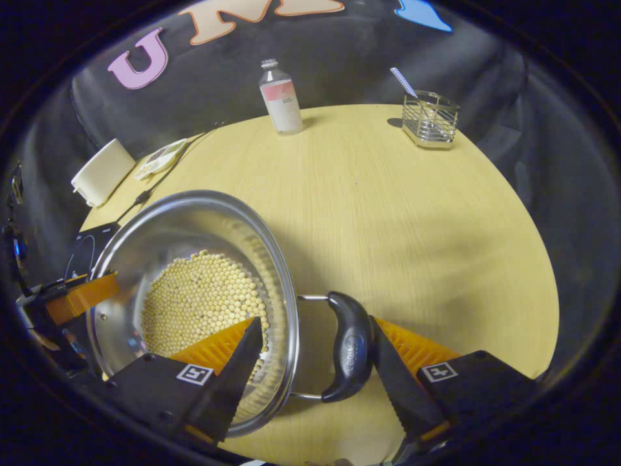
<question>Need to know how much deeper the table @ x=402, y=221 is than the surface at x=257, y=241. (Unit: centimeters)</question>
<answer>5.7 centimeters</answer>
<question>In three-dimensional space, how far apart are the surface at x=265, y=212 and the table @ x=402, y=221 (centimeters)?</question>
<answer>16.9 centimeters</answer>
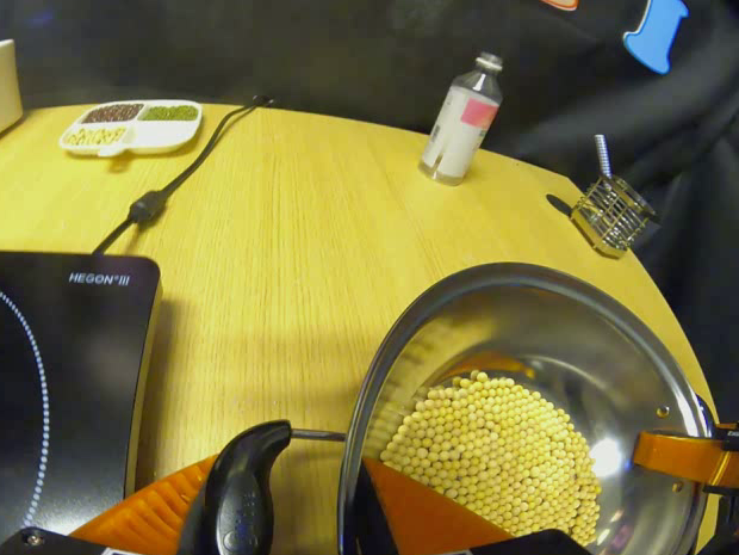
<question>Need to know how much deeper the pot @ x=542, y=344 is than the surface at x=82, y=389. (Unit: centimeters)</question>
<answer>10.8 centimeters</answer>
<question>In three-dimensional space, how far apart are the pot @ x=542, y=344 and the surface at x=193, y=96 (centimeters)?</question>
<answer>55.8 centimeters</answer>
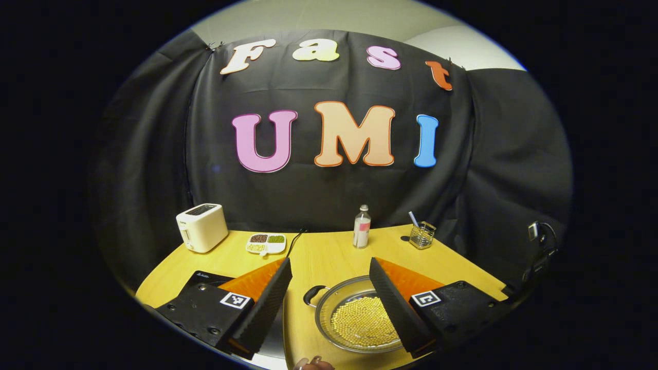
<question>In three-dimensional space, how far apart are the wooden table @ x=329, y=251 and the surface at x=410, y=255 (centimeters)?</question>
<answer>30.1 centimeters</answer>
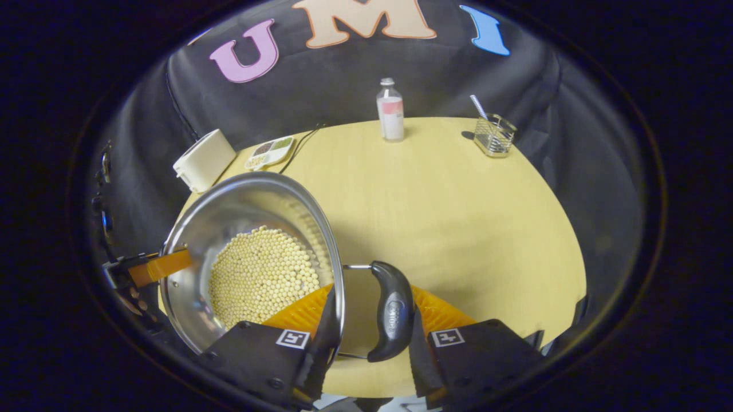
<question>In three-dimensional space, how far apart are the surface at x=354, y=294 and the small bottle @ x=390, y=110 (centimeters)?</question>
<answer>43.2 centimeters</answer>
